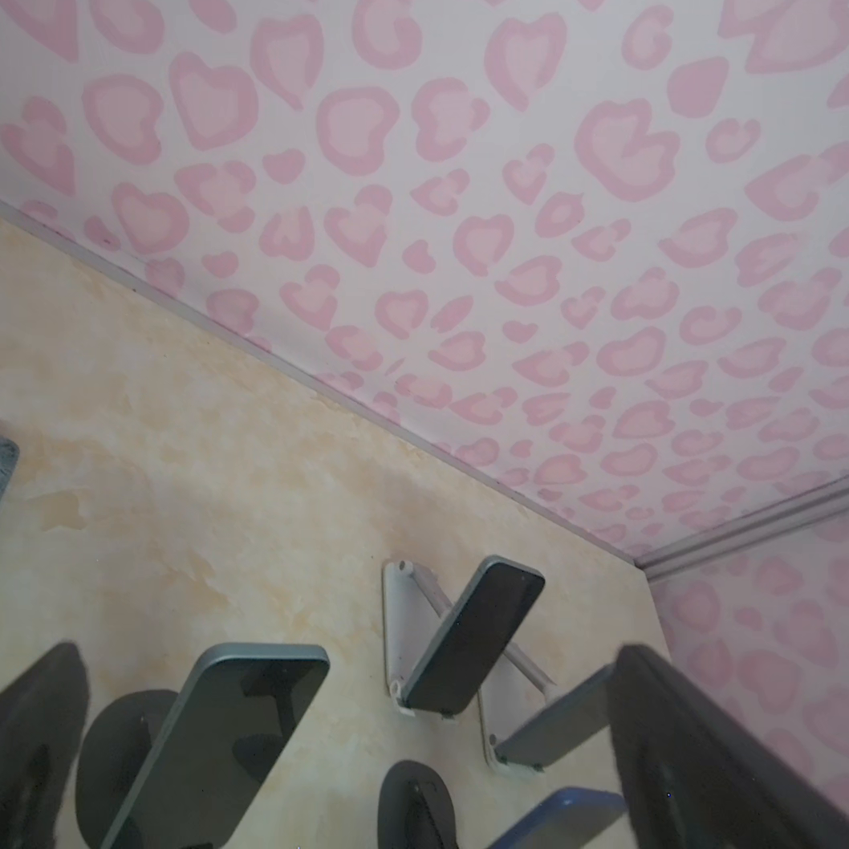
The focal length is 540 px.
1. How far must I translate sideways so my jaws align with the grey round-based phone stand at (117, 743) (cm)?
left by 14.5
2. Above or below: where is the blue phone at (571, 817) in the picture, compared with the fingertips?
below
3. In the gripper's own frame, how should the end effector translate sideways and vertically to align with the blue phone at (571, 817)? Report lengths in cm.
right by 13.9; down by 29.7
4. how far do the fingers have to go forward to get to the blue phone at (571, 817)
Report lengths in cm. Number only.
11.7
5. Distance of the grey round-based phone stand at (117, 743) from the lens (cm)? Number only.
33.8
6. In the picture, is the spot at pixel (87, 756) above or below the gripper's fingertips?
below
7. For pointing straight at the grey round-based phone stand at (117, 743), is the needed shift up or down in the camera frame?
down
